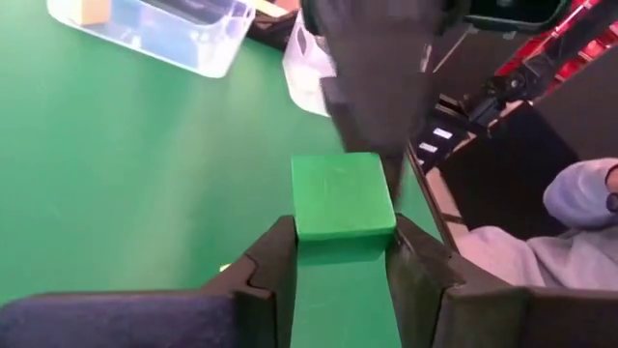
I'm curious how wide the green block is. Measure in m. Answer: 0.029
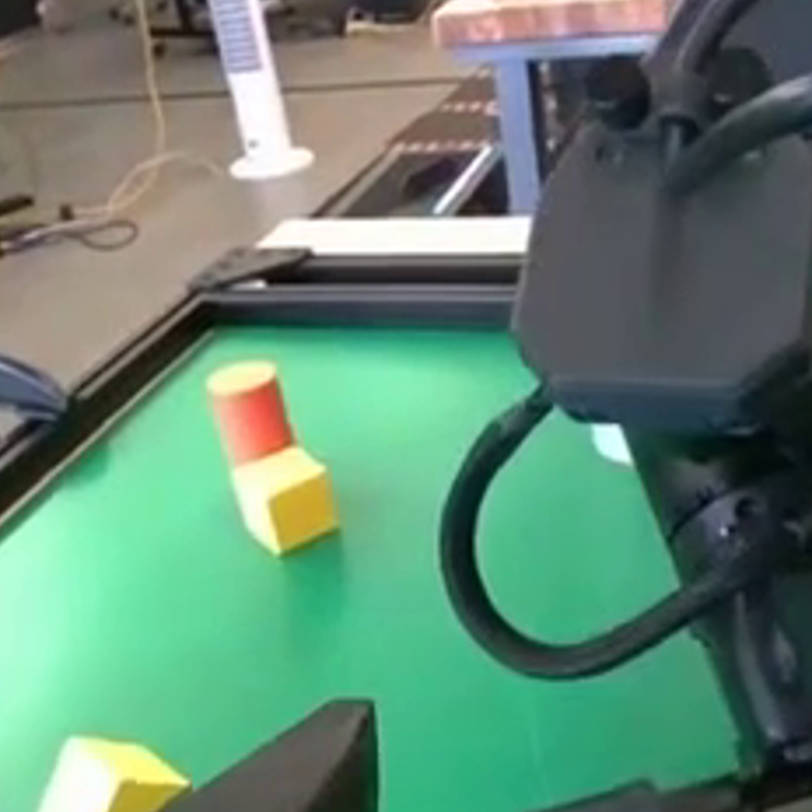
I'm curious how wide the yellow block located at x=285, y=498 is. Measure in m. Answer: 0.040
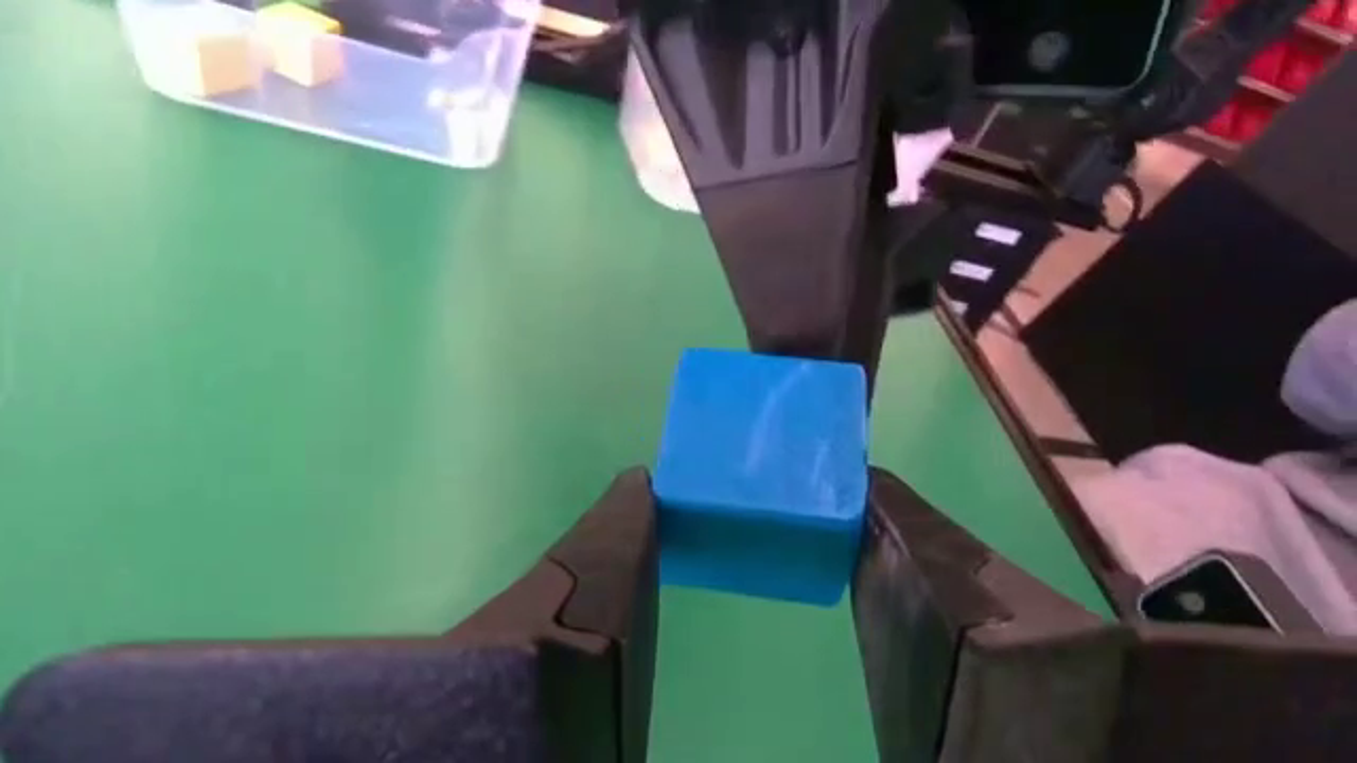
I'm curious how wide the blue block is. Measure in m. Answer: 0.029
